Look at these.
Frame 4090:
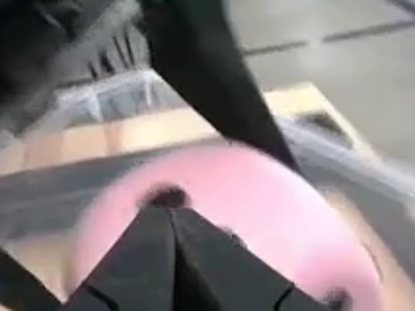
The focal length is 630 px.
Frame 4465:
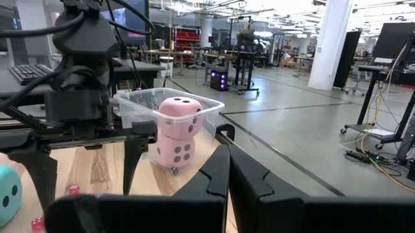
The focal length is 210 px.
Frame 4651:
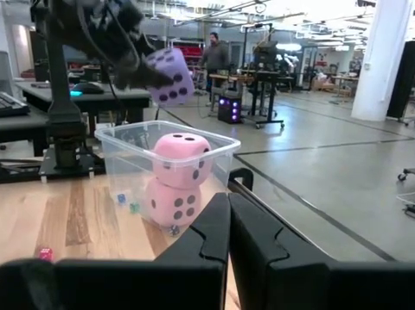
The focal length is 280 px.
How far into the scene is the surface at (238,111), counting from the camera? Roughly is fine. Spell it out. One hundred ninety-six inches.
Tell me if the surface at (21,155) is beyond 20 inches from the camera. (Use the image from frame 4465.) No.
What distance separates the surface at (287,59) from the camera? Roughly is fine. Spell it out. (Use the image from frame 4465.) Two hundred fifty-one inches.
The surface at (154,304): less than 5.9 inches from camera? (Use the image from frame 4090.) Yes.
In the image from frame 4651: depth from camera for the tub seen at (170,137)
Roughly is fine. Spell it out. Nineteen inches.
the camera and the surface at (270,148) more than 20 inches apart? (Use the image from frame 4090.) No.
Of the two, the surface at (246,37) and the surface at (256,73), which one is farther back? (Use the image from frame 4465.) The surface at (256,73).
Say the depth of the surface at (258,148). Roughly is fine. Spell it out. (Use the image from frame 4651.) One hundred fifty-one inches.
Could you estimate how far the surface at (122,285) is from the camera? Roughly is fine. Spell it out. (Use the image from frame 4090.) Three inches.
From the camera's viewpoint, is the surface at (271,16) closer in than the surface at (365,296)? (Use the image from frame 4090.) No.
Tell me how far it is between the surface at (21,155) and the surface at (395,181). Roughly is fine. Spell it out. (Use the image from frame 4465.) One hundred ten inches.
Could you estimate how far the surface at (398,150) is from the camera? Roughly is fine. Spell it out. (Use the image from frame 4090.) Eighty-five inches.
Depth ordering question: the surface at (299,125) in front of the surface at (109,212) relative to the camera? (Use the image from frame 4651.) No.
